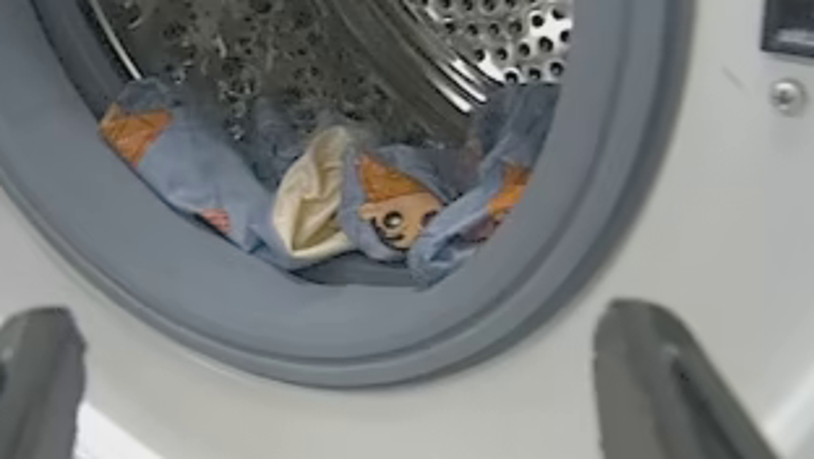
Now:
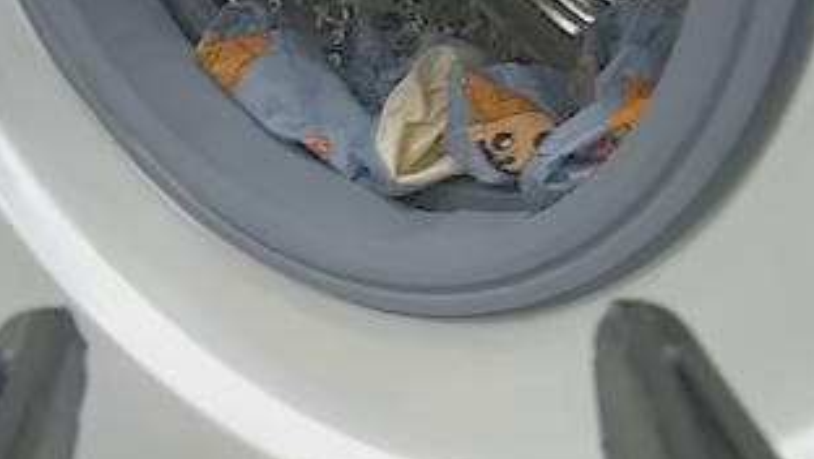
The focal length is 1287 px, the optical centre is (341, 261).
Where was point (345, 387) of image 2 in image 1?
[239, 452]
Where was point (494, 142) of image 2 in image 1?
[384, 220]
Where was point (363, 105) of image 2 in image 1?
[262, 181]
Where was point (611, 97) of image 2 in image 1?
[492, 182]
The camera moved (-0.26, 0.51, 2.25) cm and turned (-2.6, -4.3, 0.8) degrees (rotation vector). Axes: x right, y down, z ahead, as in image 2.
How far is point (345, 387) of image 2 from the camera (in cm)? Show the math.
Same point in image 1: (239, 452)
Lens distortion: small
Corrected for the turn = (239, 452) rotated by (2.6, 4.3, -0.8) degrees = (338, 393)
Parallax in x = 338 - 345 = -7 px, too small to triangulate
Depth ≈ 50.5 cm
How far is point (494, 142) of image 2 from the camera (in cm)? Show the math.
Same point in image 1: (384, 220)
Lens distortion: small
Corrected for the turn = (384, 220) rotated by (2.6, 4.3, -0.8) degrees = (480, 160)
Parallax in y = 160 - 142 = 18 px
Pixels from centre = 160 - 261 = -101 px
Depth = (focal length · move down - pixels from centre · move ahead) / parallax = (1287 · 0.51 - (-101) · 2.25) / 18 = (656.37 - (-227.25)) / 18 = 883.62 / 18 = 49.1 cm
